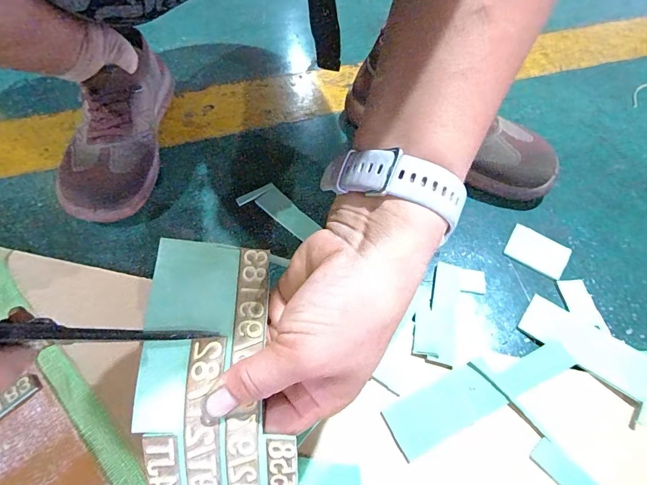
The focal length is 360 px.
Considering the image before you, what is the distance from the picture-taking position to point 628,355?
294 mm

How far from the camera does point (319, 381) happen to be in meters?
0.168

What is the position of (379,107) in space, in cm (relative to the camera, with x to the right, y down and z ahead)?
(2.9, -6.9, 18.5)

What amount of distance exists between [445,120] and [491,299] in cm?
22.1

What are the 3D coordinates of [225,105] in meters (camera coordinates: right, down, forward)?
(-0.134, -0.188, 0.498)

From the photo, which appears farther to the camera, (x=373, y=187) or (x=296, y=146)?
(x=296, y=146)

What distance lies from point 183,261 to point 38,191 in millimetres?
330

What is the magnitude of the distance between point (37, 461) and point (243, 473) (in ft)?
0.594

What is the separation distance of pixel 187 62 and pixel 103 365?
47.0 centimetres

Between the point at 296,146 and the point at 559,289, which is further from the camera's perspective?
the point at 296,146

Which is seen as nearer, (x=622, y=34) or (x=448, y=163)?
(x=448, y=163)

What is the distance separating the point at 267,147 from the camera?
460mm

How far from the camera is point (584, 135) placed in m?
0.465

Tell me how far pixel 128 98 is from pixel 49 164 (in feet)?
0.454

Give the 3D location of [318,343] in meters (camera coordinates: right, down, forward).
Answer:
(-0.002, 0.041, 0.148)

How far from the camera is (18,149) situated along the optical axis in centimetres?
44.4

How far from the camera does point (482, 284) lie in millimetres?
336

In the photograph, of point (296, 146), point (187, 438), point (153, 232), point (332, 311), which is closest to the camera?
point (332, 311)

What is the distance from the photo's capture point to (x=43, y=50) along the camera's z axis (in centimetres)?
30.6

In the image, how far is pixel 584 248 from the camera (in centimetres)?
36.2

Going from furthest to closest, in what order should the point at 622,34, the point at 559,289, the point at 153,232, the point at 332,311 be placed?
the point at 622,34, the point at 153,232, the point at 559,289, the point at 332,311

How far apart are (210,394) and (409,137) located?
0.496 ft

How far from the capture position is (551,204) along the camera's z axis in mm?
394
